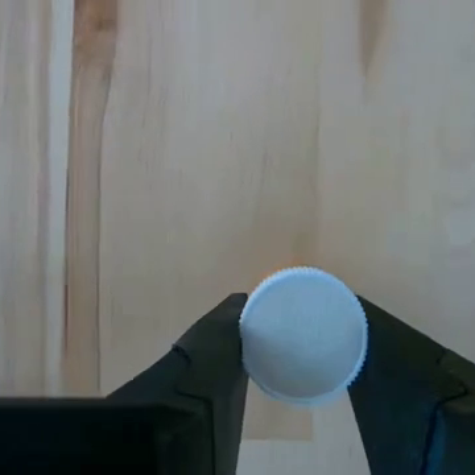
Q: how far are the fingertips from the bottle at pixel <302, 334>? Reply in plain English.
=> The bottle at pixel <302, 334> is located 2.8 centimeters from the end effector's fingertips.
